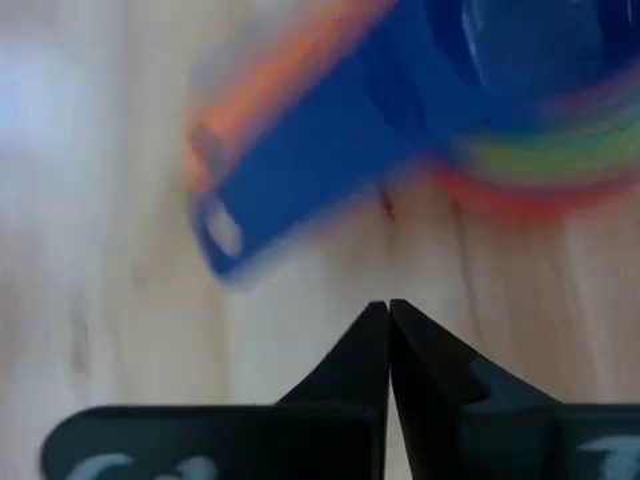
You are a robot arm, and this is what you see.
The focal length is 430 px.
**distance camera pixel column 342, row 204
(Unit: cm) Return JSON.**
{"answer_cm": 16.9}

**How far off is pixel column 78, row 252 from whoever took this picture, in cm? Return JSON.**
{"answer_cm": 21.9}

**Report the depth difference of pixel column 195, row 399 with respect to pixel column 375, row 372. (Unit: cm) Return JSON.**
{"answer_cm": 11.4}

**Pixel column 179, row 136 — depth, in cm? Return JSON.**
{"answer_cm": 20.8}

**what is distance of pixel column 31, row 59 to the camera
(Unit: cm) Return JSON.**
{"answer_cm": 25.9}

